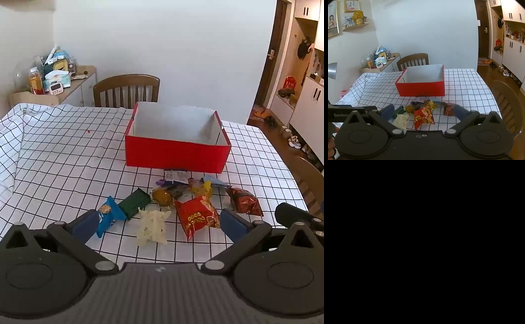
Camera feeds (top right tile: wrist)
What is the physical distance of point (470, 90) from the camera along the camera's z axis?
51.8cm

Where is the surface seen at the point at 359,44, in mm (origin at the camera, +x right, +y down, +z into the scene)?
(-886, -538, 921)

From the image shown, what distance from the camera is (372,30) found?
1.150 m

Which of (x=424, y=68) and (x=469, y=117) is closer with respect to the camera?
(x=469, y=117)

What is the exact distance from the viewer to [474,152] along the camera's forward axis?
0.034 metres

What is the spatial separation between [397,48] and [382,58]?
405 mm

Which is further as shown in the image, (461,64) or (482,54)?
(482,54)

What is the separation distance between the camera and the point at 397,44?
53.51 inches

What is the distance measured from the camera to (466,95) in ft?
1.608

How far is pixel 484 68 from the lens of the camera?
7.316 ft

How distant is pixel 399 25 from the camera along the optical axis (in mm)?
1165

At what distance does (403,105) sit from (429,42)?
108.9cm

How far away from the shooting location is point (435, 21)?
3.521 ft

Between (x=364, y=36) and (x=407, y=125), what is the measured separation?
1341mm

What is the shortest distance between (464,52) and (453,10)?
66.9 centimetres

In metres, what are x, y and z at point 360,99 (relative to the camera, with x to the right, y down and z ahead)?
(-0.518, 0.130, 0.609)

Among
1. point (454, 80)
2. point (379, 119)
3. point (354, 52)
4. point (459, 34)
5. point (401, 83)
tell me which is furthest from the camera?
point (459, 34)

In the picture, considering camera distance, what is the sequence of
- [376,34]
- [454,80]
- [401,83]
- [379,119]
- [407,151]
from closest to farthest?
1. [407,151]
2. [379,119]
3. [401,83]
4. [454,80]
5. [376,34]

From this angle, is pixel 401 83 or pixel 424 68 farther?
pixel 424 68

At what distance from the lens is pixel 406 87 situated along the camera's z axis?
518 mm

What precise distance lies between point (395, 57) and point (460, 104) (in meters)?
1.198

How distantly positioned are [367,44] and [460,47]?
140.6 centimetres

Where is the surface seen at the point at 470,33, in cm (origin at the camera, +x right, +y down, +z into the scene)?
(67.8, -74.5, 107.8)
